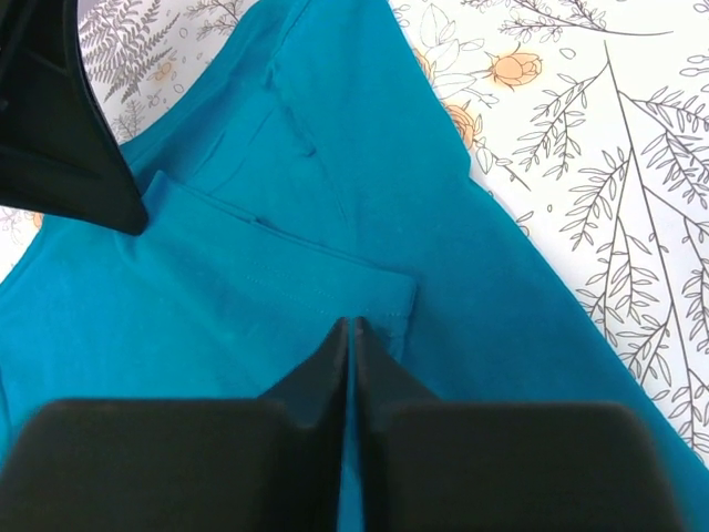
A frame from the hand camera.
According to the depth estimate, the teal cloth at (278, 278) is 19.1 cm from the camera.
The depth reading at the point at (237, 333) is 19.1 cm.
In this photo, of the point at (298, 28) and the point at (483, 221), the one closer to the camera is the point at (483, 221).
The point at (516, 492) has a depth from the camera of 3.0 cm.
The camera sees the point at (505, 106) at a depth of 17.9 cm.
